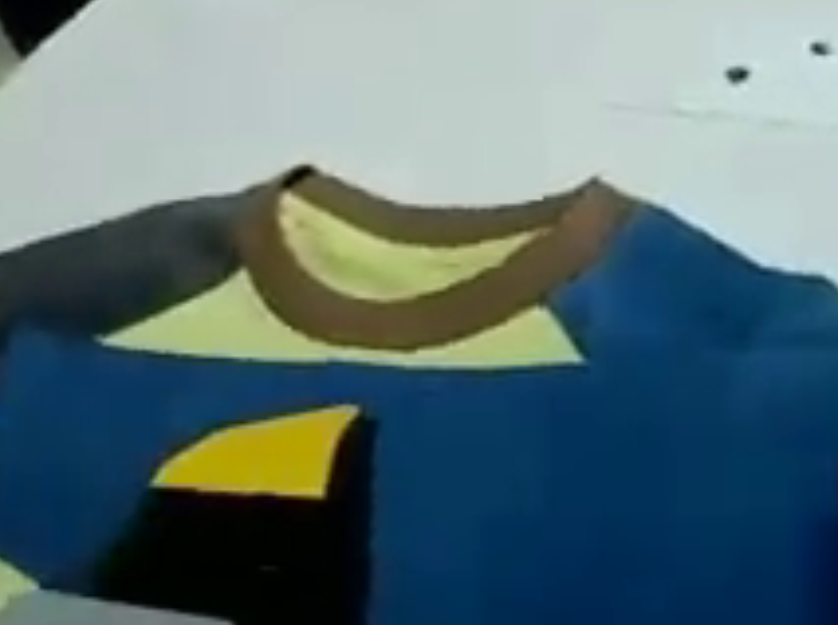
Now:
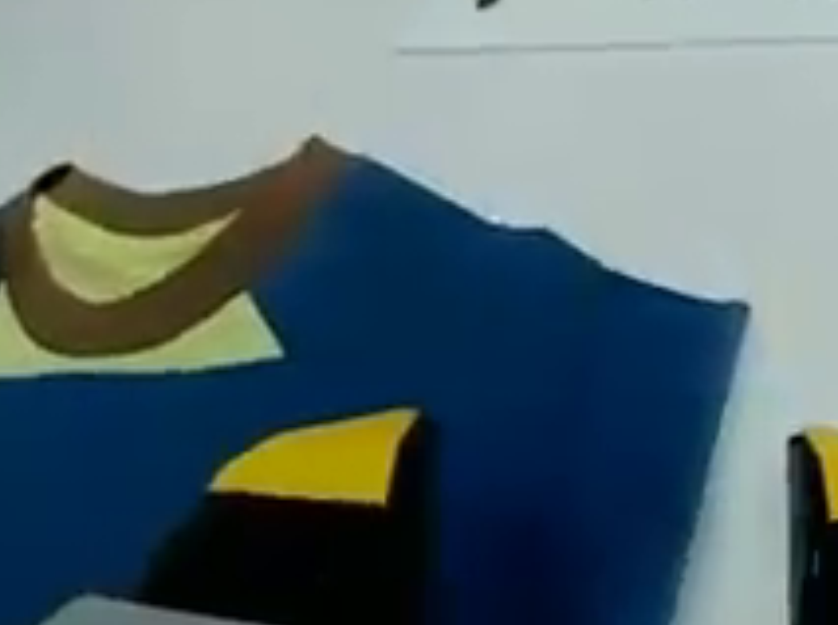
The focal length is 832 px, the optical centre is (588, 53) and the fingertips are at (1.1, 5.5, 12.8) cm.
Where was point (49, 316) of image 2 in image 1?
[304, 305]
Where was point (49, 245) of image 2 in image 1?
[299, 240]
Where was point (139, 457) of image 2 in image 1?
[429, 441]
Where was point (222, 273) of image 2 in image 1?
[514, 286]
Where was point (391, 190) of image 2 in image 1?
[673, 230]
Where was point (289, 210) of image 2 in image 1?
[585, 238]
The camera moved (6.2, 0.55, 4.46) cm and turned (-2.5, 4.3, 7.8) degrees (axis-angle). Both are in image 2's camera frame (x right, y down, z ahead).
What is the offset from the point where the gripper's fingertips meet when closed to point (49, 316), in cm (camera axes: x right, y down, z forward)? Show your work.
Match in image 1: (304, 305)
Lens distortion: too large to triangulate
Depth ≈ 20.0 cm
Right of the camera ≈ -16.0 cm
Down from the camera ≈ 7.8 cm
Offset = (right, down, depth) - fingertips = (-16.0, 7.8, 20.0) - (1.1, 5.5, 12.8) = (-17.1, 2.3, 7.2) cm
If I closed now, would that point be between the fingertips? no
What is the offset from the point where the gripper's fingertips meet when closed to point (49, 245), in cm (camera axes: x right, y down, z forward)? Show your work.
Match in image 1: (299, 240)
Lens distortion: too large to triangulate
Depth ≈ 22.1 cm
Right of the camera ≈ -17.3 cm
Down from the camera ≈ 6.2 cm
Offset = (right, down, depth) - fingertips = (-17.3, 6.2, 22.1) - (1.1, 5.5, 12.8) = (-18.4, 0.7, 9.3) cm
If I closed now, would that point be between the fingertips? no
